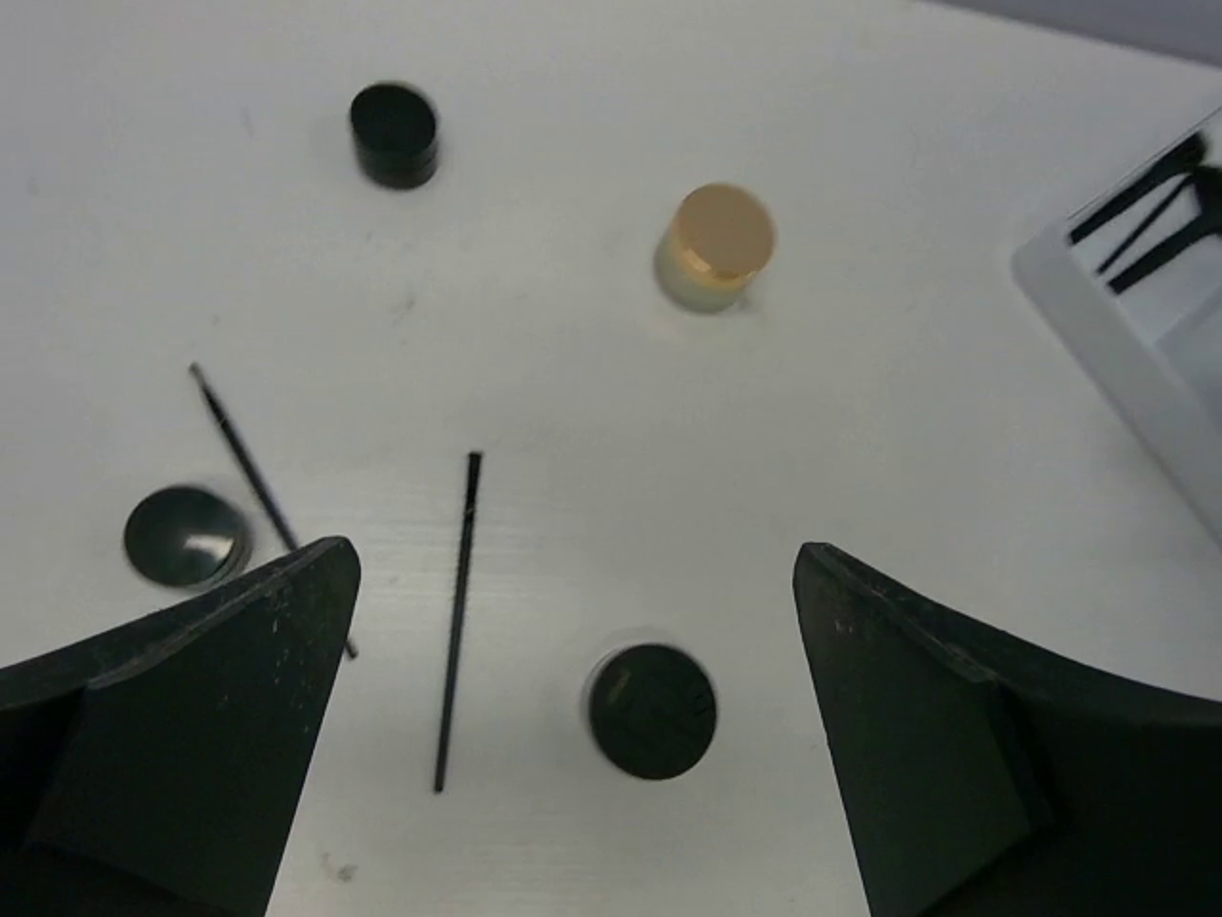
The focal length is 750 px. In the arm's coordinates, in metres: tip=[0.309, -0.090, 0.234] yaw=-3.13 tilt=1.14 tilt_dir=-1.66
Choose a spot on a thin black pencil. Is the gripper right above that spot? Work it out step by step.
Thin black pencil: at (478, 457)
Spot straight below the gripper: (492, 617)
Gap right in the image ≈ -0.010 m
Gap up in the image ≈ 0.079 m
Image right, in the arm's axes = (cos(yaw), sin(yaw)) = (cos(-3.13), sin(-3.13)) = (-1.000, -0.012)
Image up, in the arm's axes = (-sin(yaw), cos(yaw)) = (0.012, -1.000)
Move = gap right × image right + gap up × image up = -0.010 × (-1.000, -0.012) + 0.079 × (0.012, -1.000) = (0.011, -0.079) m
New position = tip + move = (0.309, -0.090) + (0.011, -0.079) = (0.320, -0.169) m
Length of the move = √(0.011² + (-0.079)²) = 0.080 m
Lined up (within 0.02 m)? 0.080 ≥ 0.02, so no
